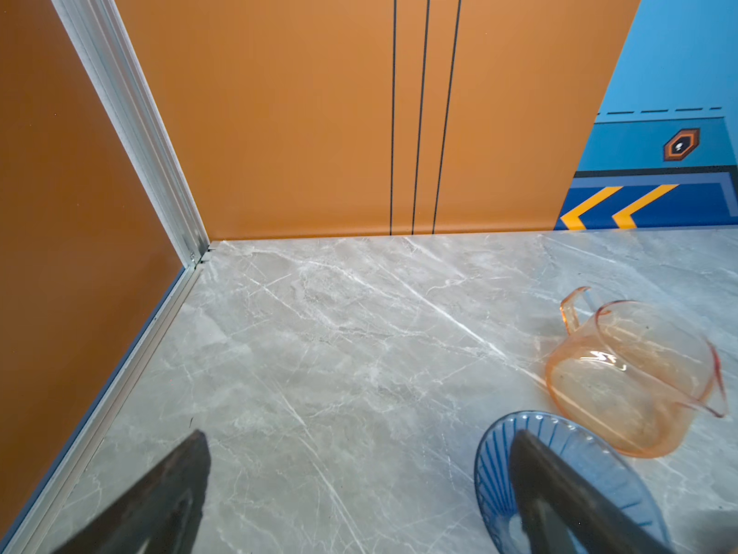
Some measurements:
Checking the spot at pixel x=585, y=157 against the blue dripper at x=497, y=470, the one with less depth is the blue dripper at x=497, y=470.
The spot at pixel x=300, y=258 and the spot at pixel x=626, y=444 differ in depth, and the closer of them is the spot at pixel x=626, y=444.
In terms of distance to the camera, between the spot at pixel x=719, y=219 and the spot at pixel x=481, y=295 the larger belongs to the spot at pixel x=719, y=219.
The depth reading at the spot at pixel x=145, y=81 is 39cm.
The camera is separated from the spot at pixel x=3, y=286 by 25cm.
